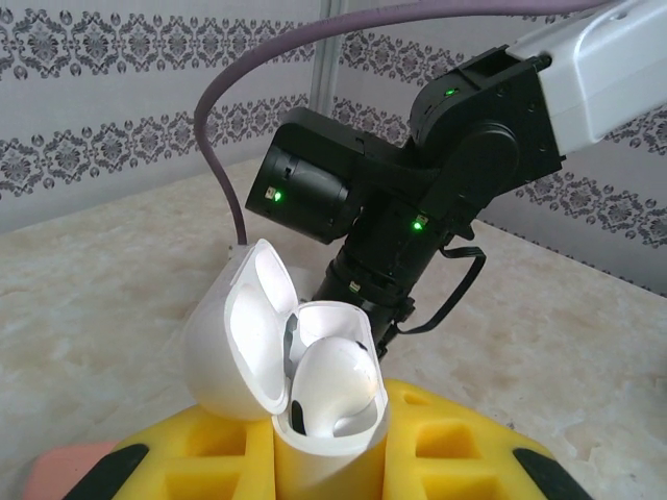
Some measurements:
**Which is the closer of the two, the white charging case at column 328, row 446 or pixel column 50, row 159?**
Closer: the white charging case at column 328, row 446

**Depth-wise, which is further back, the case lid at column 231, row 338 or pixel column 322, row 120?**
I'd go with pixel column 322, row 120.

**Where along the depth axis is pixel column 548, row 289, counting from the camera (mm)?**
I'd estimate 561 millimetres.

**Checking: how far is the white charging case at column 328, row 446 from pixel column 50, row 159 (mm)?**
Around 585 millimetres, point to point.

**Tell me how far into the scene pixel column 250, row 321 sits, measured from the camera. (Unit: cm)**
7.6 centimetres.

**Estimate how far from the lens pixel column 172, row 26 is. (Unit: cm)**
It's 57.0 centimetres away.

